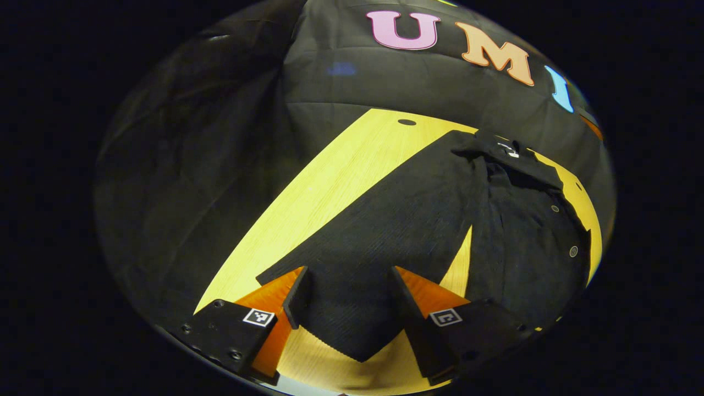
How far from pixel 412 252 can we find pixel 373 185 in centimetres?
10.5

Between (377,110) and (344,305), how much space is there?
0.592 metres

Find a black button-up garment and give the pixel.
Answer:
[522,247]

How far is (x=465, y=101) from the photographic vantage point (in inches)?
17.57

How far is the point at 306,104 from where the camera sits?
0.650 m

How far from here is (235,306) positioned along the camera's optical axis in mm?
59

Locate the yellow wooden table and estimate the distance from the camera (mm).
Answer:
[330, 182], 218 mm

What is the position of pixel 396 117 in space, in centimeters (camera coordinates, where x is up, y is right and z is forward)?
(26.6, 12.8, 43.5)

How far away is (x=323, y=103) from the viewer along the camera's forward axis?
0.638m

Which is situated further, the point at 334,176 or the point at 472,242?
the point at 334,176

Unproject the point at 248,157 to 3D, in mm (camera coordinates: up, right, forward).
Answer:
(174, -372, 533)

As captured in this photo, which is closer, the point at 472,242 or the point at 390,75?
the point at 472,242

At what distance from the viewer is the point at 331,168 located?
0.793 feet

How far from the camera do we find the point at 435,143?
30.0 centimetres

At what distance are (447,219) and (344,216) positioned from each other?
11.2 centimetres

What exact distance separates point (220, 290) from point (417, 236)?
20.0cm

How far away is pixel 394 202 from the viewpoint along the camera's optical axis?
0.619 ft

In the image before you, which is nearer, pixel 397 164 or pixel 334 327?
pixel 334 327

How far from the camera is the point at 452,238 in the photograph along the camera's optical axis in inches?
5.95
